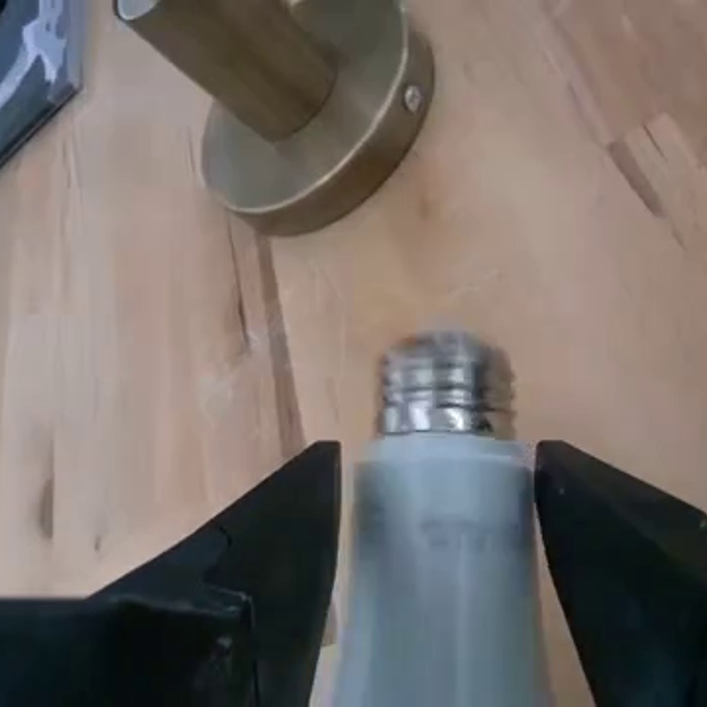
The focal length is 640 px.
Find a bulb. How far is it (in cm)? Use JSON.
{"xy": [444, 637], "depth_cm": 9.3}
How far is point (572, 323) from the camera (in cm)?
16.5
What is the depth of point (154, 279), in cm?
27.6
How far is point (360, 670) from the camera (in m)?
0.096
